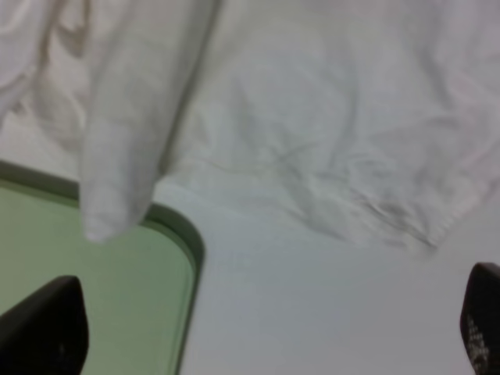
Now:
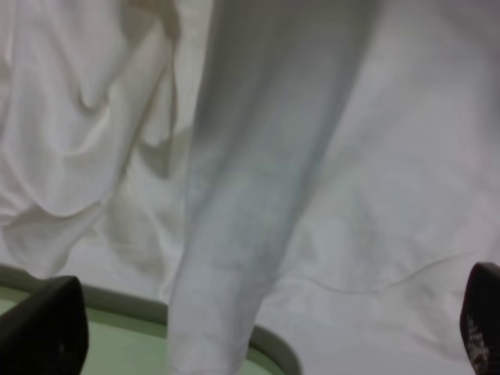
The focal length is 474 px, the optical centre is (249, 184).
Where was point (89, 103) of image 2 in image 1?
out of view
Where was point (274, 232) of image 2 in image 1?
[161, 99]
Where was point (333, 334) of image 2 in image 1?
[224, 210]
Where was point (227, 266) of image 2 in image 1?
[122, 123]
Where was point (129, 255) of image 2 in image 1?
[53, 133]
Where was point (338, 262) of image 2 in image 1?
[227, 145]
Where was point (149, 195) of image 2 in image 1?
[69, 77]
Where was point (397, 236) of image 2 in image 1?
[271, 123]
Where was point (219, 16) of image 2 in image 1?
out of view
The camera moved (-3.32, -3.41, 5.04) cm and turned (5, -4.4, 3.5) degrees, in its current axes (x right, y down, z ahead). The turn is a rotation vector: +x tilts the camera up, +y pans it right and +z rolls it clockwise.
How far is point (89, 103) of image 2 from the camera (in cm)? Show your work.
Match in image 1: out of view, so can't triangulate
Depth by eye ≈ 18.6 cm
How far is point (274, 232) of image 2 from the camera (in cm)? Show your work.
Match in image 1: (161, 99)
Lens distortion: small
Corrected for the turn = (161, 99) rotated by (-5, 4.4, -3.5) degrees = (195, 146)
Parallax in y = 146 - 232 = -86 px
Pixels from centre = 146 - 184 = -38 px
Depth = (focal length × move down - pixels from centre × move ahead) / parallax = (474 × (-3.41) - (-38) × 5.04) / (-86) = (-1616.34 - (-191.52)) / (-86) = -1424.82 / (-86) = 16.6 cm
